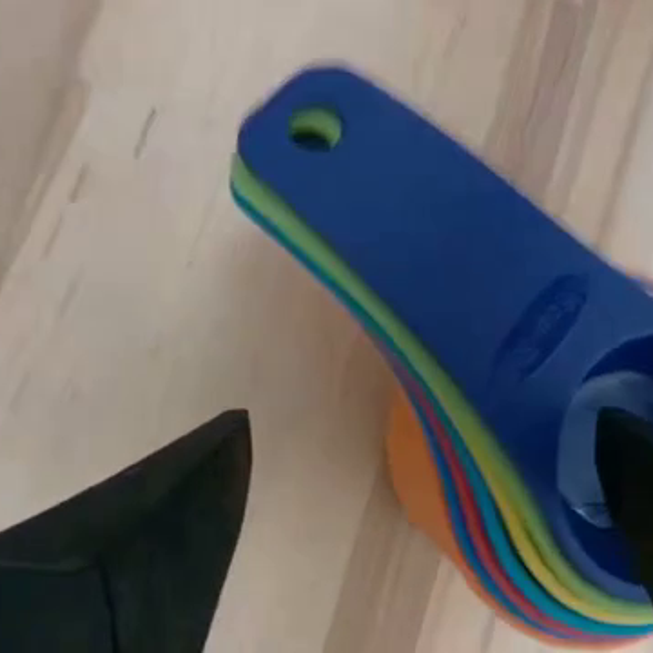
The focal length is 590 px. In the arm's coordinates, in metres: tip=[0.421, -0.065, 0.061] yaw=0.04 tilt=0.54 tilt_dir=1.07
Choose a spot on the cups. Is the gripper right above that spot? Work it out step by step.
Cups: at (525, 418)
Spot straight below the gripper: (427, 428)
Error right in the image ≈ 0.015 m
Error up in the image ≈ 0.002 m
Image right, in the arm's axes = (cos(yaw), sin(yaw)) = (cos(0.04), sin(0.04)) = (0.999, 0.040)
Image up, in the arm's axes = (-sin(yaw), cos(yaw)) = (-0.040, 0.999)
Move = error right × image right + error up × image up = 0.015 × (0.999, 0.040) + 0.002 × (-0.040, 0.999) = (0.015, 0.003) m
New position = tip + move = (0.421, -0.065) + (0.015, 0.003) = (0.436, -0.062) m
Distance to move = √(0.015² + 0.003²) = 0.015 m
Lined up (within 0.02 m)? 0.015 < 0.02, so yes
